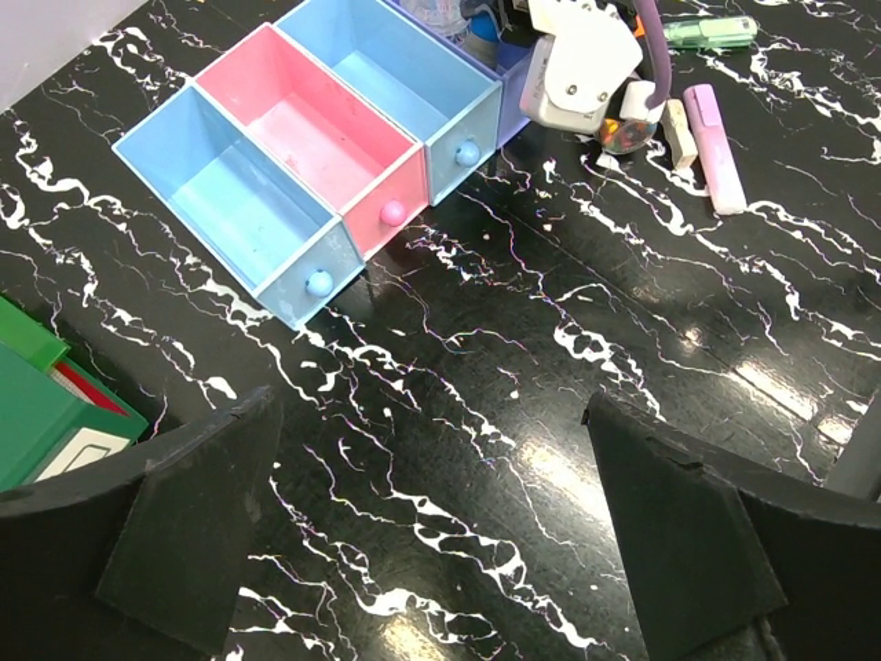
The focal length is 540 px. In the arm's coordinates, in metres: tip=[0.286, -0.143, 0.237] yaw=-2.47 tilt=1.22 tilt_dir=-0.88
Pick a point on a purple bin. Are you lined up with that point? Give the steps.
Purple bin: pixel (512, 76)
Spot straight below the gripper: (451, 482)
Offset right in the image ≈ 0.043 m
Offset up in the image ≈ 0.268 m
Image right, in the arm's axes = (cos(yaw), sin(yaw)) = (cos(-2.47), sin(-2.47)) = (-0.783, -0.622)
Image up, in the arm's axes = (-sin(yaw), cos(yaw)) = (0.622, -0.783)
Move = offset right · image right + offset up · image up = 0.043 · (-0.783, -0.622) + 0.268 · (0.622, -0.783) = (0.133, -0.237) m
Goal = tip + move = (0.286, -0.143) + (0.133, -0.237) = (0.419, -0.380) m
Length of the move = √(0.133² + (-0.237)²) = 0.272 m
Lined up (within 0.02 m)? 0.272 ≥ 0.02, so no
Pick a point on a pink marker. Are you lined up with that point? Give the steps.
Pink marker: pixel (705, 117)
Spot straight below the gripper: (451, 482)
Offset right in the image ≈ 0.205 m
Offset up in the image ≈ 0.283 m
Image right, in the arm's axes = (cos(yaw), sin(yaw)) = (cos(-2.47), sin(-2.47)) = (-0.783, -0.622)
Image up, in the arm's axes = (-sin(yaw), cos(yaw)) = (0.622, -0.783)
Move = offset right · image right + offset up · image up = 0.205 · (-0.783, -0.622) + 0.283 · (0.622, -0.783) = (0.016, -0.349) m
Goal = tip + move = (0.286, -0.143) + (0.016, -0.349) = (0.302, -0.492) m
Length of the move = √(0.016² + (-0.349)²) = 0.349 m
Lined up (within 0.02 m)? 0.349 ≥ 0.02, so no
